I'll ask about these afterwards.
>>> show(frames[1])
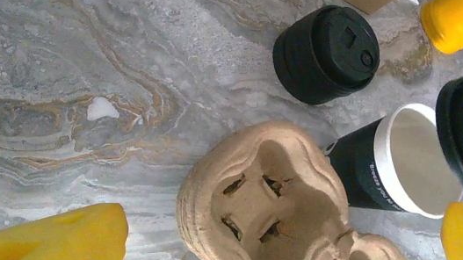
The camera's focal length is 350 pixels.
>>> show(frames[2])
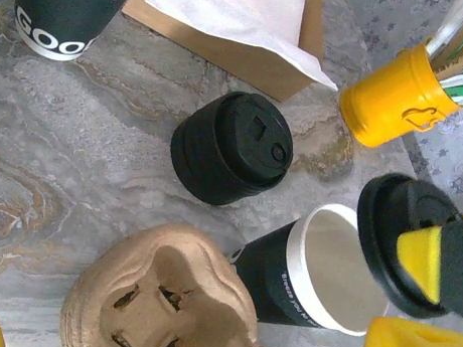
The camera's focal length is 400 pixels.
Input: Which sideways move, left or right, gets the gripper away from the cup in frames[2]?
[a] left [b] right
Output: a
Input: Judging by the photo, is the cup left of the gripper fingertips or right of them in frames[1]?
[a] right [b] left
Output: a
